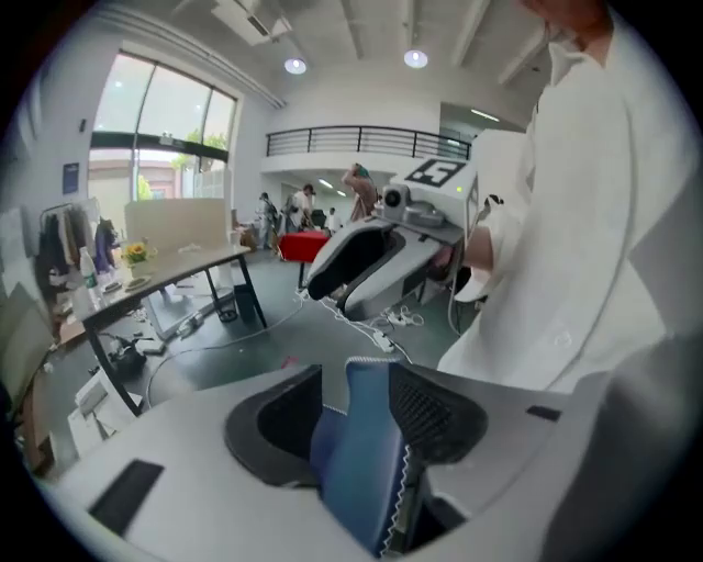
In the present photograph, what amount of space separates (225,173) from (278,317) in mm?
3184

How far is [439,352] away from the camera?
132.4 cm

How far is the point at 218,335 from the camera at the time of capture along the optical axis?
1201 millimetres

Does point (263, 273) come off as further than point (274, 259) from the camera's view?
No

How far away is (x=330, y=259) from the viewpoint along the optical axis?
142 mm

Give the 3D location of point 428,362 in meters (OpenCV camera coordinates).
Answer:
(0.621, 0.676, 1.225)

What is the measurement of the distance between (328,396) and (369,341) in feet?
2.012

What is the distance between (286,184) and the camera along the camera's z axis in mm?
5501

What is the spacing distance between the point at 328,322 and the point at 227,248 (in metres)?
1.118

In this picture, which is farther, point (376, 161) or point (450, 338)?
point (376, 161)

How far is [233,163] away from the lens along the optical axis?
325.2 centimetres

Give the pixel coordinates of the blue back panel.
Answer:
(357, 449)

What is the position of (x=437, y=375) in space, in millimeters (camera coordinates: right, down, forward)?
(38, 43, 65)

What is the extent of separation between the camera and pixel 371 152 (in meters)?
3.760

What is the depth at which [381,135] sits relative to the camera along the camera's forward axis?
138.84 inches

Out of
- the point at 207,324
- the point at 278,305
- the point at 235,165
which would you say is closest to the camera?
the point at 207,324

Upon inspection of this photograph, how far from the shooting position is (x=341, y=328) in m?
1.549

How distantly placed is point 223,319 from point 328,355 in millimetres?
1130
